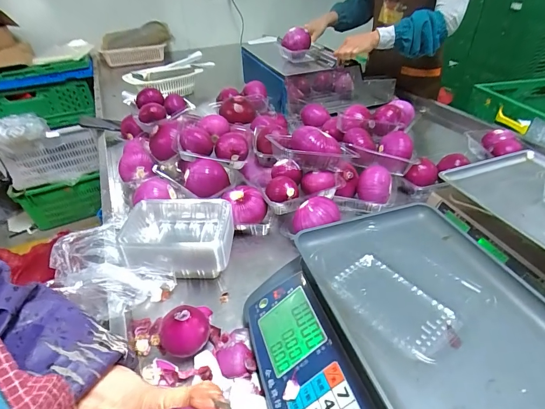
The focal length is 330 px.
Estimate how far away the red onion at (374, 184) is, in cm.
73.0
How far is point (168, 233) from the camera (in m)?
0.558
